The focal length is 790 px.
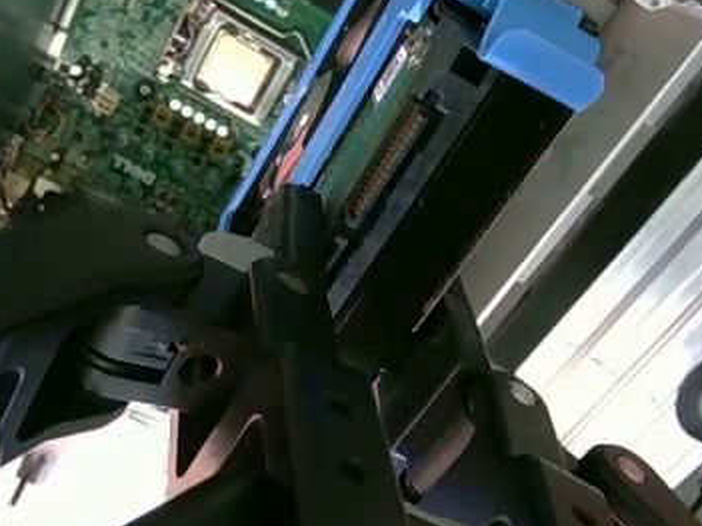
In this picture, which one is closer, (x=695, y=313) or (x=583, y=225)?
(x=583, y=225)

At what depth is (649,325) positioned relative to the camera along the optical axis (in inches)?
21.01

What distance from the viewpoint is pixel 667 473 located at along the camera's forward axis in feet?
1.93

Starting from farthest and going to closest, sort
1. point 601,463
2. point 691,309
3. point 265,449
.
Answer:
point 691,309, point 601,463, point 265,449

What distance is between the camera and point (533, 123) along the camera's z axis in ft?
0.43

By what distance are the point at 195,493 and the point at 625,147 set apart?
10.31 inches

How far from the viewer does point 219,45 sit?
0.43 m

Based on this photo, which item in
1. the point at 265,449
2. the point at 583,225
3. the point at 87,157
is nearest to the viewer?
the point at 265,449

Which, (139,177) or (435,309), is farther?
(139,177)

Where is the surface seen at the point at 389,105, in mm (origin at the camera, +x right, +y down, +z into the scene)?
(7, -28, 146)

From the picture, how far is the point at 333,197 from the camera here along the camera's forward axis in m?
0.15

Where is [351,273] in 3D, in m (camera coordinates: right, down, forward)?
(0.000, 0.002, 0.142)

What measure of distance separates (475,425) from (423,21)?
0.07m

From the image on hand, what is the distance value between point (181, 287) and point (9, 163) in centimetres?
38.6

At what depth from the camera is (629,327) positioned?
0.53 metres

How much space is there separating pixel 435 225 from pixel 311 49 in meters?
0.32

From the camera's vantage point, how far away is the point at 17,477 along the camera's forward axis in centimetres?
55.8

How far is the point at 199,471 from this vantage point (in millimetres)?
103

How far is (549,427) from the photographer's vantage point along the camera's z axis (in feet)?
0.40

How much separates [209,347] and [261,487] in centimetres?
3.2

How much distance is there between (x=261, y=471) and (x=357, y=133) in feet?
0.28

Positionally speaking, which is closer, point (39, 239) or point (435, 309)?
point (39, 239)

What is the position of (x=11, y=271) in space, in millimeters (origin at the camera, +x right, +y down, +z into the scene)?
(-40, 1, 90)
